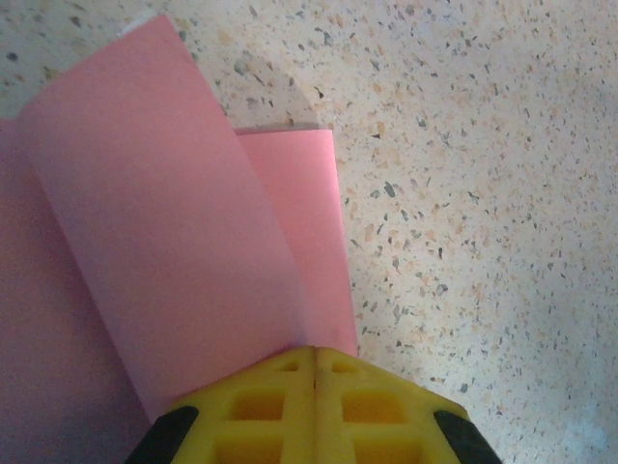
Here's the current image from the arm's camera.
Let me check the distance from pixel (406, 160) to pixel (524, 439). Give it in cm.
12.3cm
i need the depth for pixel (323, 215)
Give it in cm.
9.4cm
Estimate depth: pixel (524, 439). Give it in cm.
14.8cm
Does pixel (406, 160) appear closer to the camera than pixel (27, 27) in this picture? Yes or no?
no
